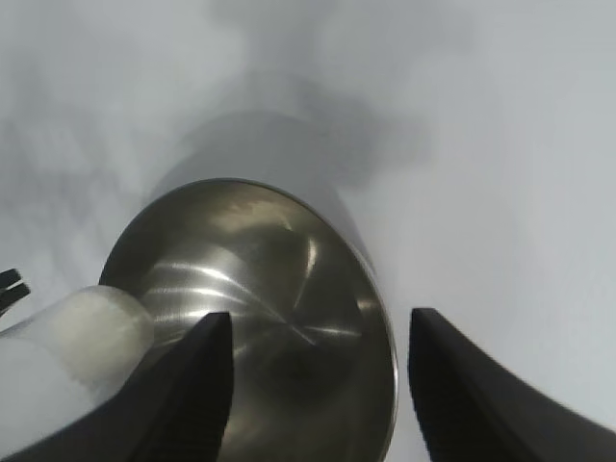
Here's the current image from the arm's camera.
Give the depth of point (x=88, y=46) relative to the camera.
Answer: 45.6 centimeters
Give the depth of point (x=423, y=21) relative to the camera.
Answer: 34.5 centimeters
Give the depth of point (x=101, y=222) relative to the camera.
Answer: 43.8 centimeters
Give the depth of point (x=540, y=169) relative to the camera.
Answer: 31.3 centimeters
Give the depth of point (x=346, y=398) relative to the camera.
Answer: 32.8 centimeters
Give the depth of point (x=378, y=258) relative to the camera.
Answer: 34.6 centimeters
